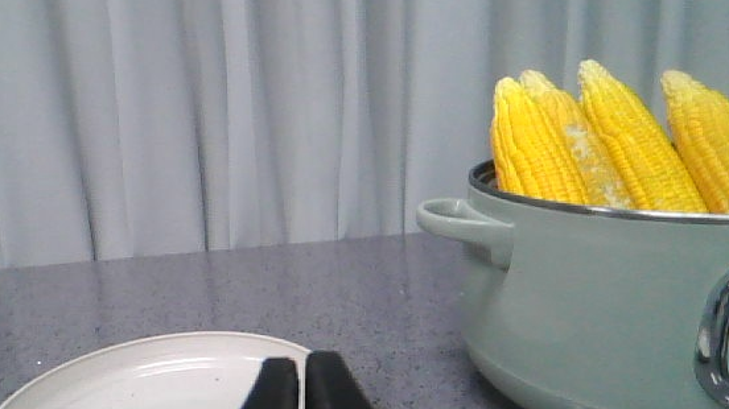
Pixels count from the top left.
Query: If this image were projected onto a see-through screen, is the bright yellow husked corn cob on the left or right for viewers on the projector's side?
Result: right
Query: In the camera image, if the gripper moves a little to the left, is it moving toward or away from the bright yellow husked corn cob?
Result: away from
